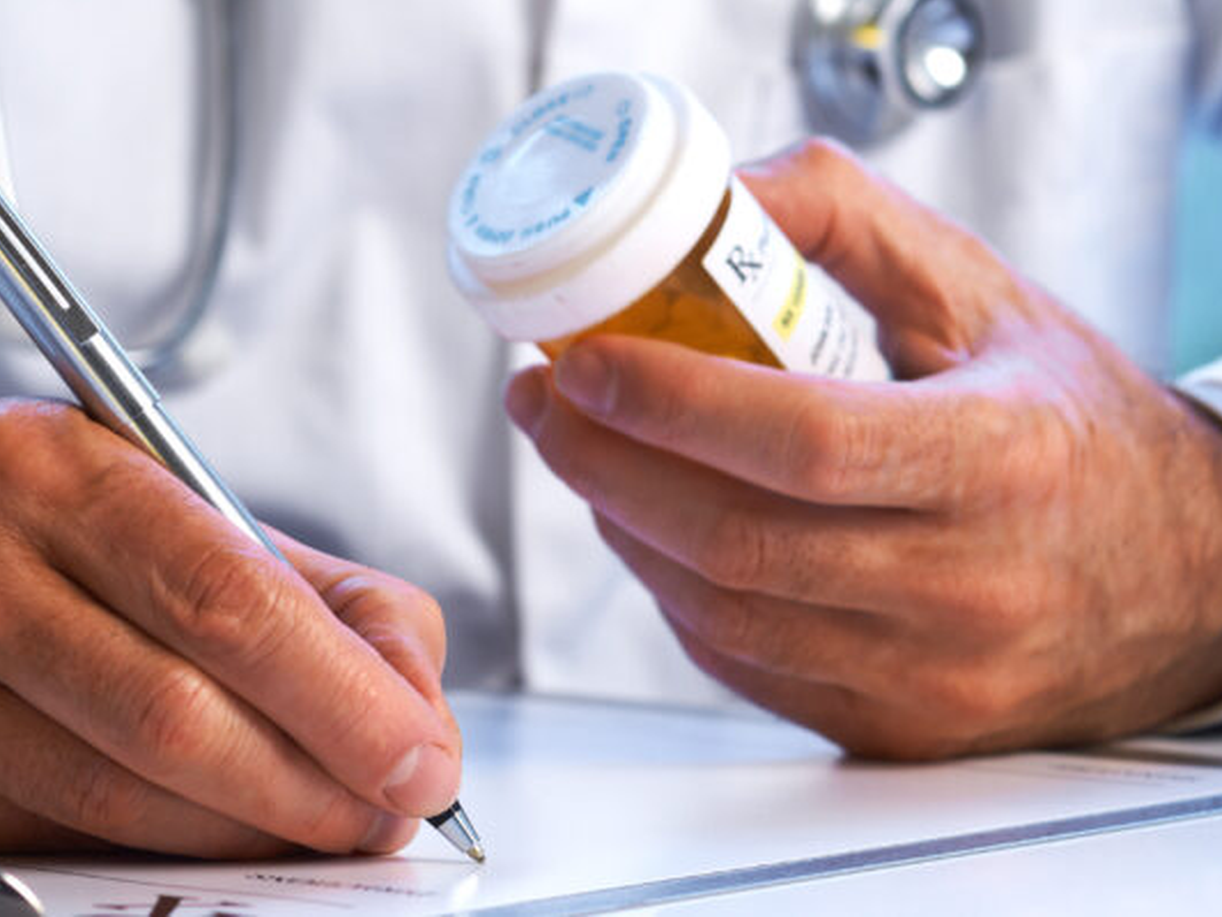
Operator: Measured side to side, is the prescription pill bottle at (637, 235) larger than 9 centimeters? (Y/N)
Robot: N
Operator: Which is farther away in this picture, the silver ballpoint pen at (79, 336) or the stethoscope chest piece?
Robot: I'd go with the stethoscope chest piece.
Operator: Range to the prescription pill bottle at (637, 235)?
Robot: The camera is 43.7 centimeters from the prescription pill bottle at (637, 235).
